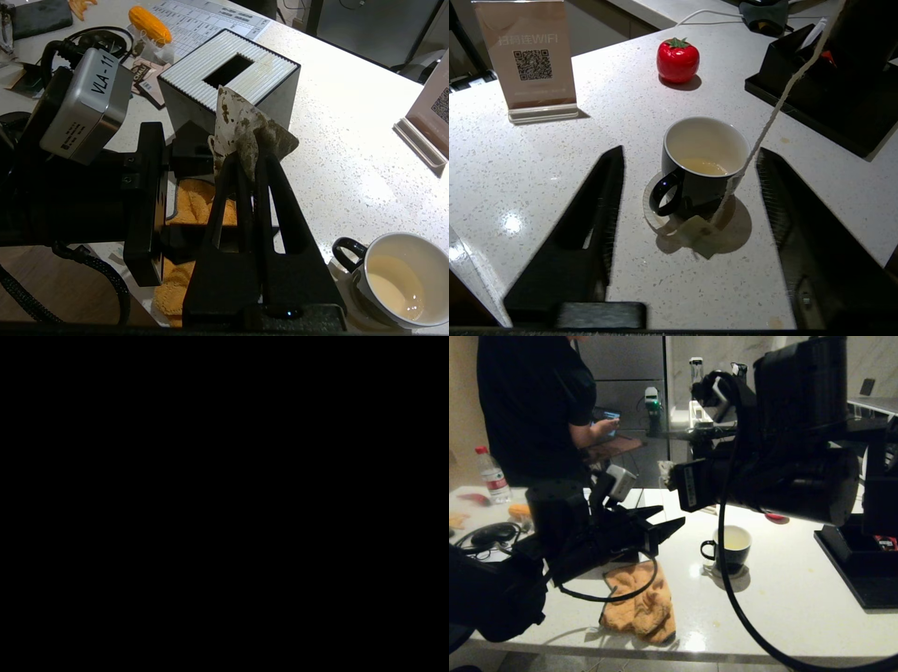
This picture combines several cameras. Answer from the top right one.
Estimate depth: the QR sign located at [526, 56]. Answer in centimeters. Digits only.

40.5

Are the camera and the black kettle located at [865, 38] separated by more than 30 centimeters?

yes

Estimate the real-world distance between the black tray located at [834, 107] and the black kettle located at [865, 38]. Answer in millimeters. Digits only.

157

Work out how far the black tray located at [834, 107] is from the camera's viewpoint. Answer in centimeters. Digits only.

54.5

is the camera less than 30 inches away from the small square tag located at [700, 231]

yes

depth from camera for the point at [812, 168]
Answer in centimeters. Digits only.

45.4

